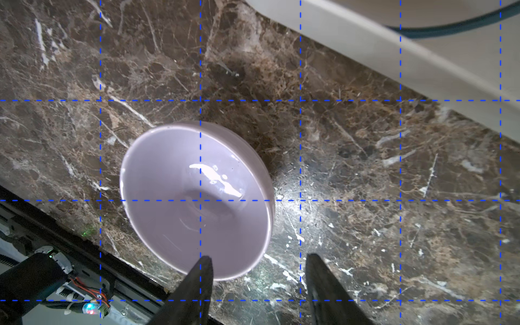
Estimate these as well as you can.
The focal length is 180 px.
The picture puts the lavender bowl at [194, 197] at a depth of 7 inches.
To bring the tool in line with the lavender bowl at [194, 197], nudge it left.
